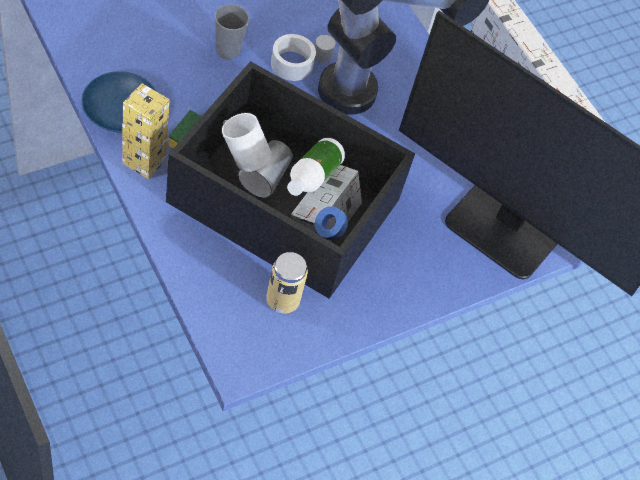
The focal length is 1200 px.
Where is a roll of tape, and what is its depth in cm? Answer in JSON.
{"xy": [297, 47], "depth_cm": 275.6}
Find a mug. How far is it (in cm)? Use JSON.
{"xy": [246, 142], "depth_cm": 241.1}
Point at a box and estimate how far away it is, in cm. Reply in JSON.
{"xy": [145, 130], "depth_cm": 239.3}
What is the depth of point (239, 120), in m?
2.462
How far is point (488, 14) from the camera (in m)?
3.650
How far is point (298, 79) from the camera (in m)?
2.724
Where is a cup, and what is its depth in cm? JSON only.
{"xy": [268, 173], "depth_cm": 247.8}
